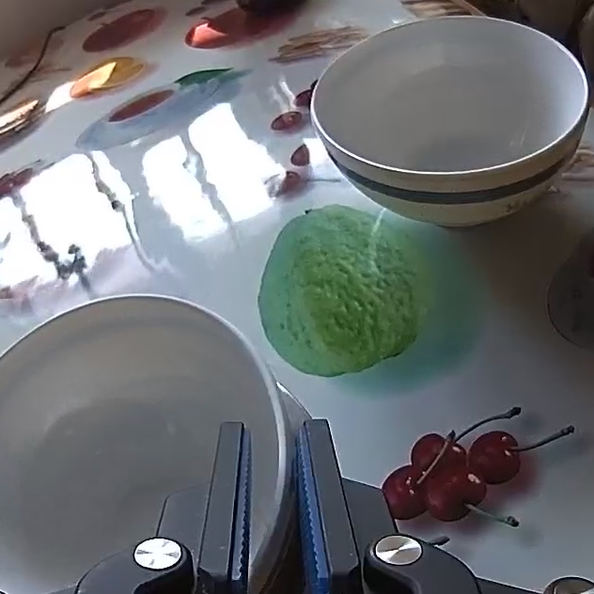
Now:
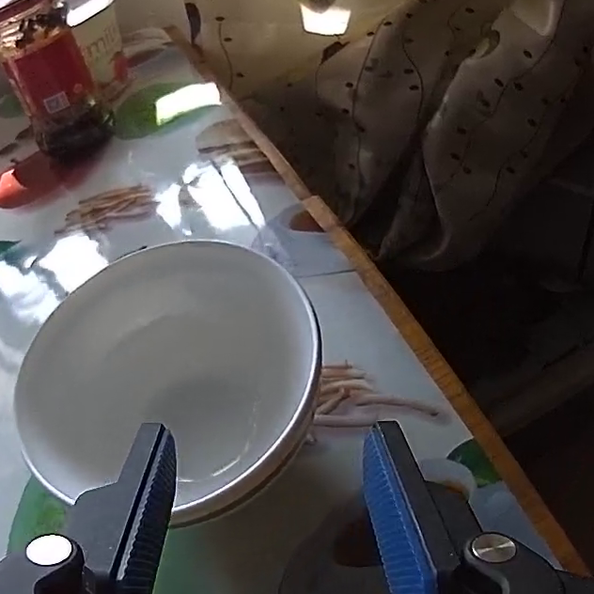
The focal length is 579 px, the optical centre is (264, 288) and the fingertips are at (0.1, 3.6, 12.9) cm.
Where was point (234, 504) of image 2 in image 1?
[515, 187]
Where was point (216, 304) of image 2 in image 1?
[479, 58]
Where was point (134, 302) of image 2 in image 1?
[402, 60]
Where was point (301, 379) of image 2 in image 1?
[570, 107]
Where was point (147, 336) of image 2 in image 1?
[419, 82]
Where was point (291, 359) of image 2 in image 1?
[556, 93]
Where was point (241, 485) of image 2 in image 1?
[523, 166]
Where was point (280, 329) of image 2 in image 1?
[545, 70]
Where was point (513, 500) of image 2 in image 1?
out of view
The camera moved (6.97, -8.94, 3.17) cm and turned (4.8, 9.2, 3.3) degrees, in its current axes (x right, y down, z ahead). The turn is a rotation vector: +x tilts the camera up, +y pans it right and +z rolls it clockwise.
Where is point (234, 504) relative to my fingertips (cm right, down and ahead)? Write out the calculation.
In image 1: (515, 187)
Lens distortion: too large to triangulate
Depth ≈ 15.9 cm
Right of the camera ≈ -0.9 cm
Down from the camera ≈ 6.2 cm
Offset = (right, down, depth) − fingertips = (-0.9, 6.2, 15.9) − (0.1, 3.6, 12.9) = (-1.0, 2.6, 3.0) cm
Between the fingers? no
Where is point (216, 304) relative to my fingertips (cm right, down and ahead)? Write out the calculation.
In image 1: (479, 58)
Lens distortion: too large to triangulate
Depth ≈ 21.5 cm
Right of the camera = (x − centre x) × depth ÷ focal length = (216 − 264) × 21.5 ÷ 579 = -1.8 cm
Down from the camera = (y − centre y) × depth ÷ focal length = (304 − 288) × 21.5 ÷ 579 = 0.6 cm
Offset = (right, down, depth) − fingertips = (-1.8, 0.6, 21.5) − (0.1, 3.6, 12.9) = (-1.9, -3.0, 8.6) cm
Between the fingers? no
